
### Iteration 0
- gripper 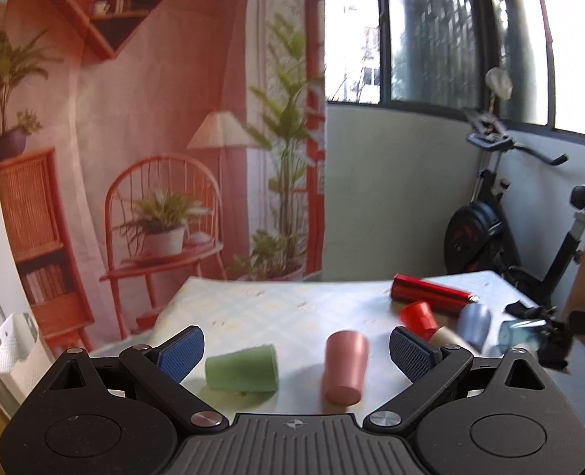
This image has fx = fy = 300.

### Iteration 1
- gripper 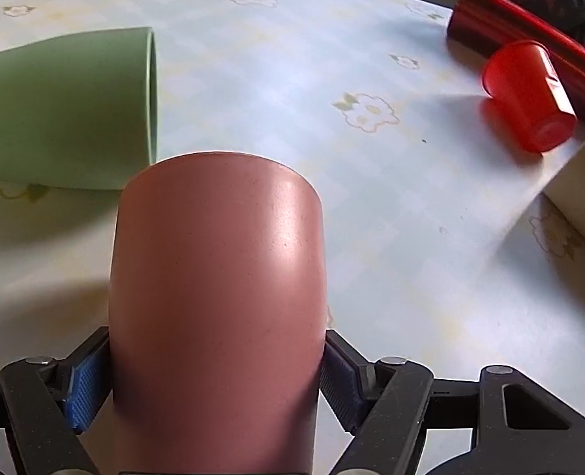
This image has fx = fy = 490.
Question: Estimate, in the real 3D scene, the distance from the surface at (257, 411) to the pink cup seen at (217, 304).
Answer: 0.03 meters

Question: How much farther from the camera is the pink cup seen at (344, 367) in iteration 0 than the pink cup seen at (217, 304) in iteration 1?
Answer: 0.28 meters

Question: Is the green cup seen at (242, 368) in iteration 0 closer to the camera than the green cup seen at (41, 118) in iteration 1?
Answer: no

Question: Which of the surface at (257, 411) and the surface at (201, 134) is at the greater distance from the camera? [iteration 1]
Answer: the surface at (201, 134)

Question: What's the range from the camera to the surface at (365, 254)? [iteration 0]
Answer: 1.70 meters

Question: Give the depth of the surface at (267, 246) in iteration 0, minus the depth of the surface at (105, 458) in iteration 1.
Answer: 1.08 meters

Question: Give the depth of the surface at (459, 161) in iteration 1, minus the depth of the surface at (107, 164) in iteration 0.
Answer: -0.46 meters

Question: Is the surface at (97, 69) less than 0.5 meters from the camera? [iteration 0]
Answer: no

